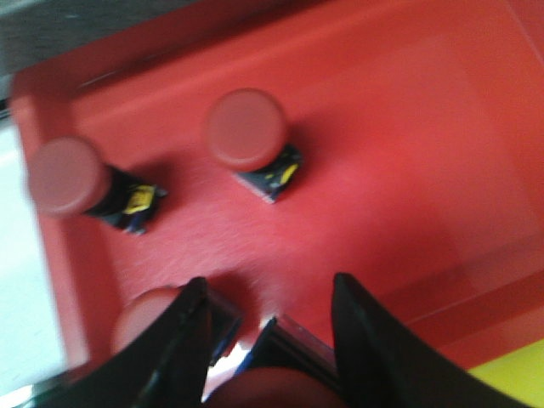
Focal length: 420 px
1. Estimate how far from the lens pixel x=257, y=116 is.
roughly 186 mm
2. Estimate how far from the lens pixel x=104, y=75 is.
roughly 269 mm
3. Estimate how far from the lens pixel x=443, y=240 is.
roughly 237 mm
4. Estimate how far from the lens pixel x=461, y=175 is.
roughly 244 mm
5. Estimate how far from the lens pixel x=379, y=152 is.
roughly 252 mm
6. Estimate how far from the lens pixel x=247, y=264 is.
roughly 244 mm
